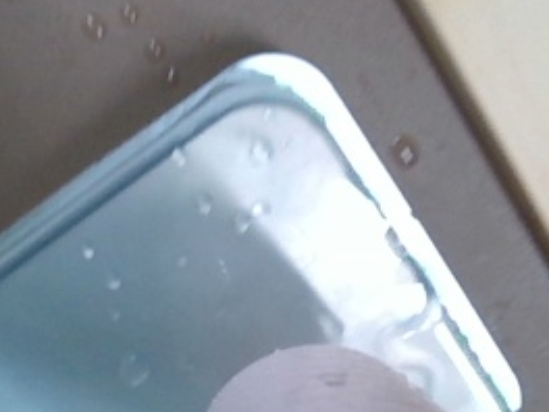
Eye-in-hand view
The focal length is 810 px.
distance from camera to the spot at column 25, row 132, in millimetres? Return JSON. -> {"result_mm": 234}
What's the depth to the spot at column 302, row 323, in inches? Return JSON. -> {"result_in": 8.6}
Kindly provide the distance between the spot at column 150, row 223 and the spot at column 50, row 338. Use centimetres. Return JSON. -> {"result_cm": 4.1}
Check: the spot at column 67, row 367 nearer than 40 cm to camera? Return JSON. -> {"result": true}
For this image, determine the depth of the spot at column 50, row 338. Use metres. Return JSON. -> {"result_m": 0.209}
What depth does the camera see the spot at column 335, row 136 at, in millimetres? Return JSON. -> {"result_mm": 213}
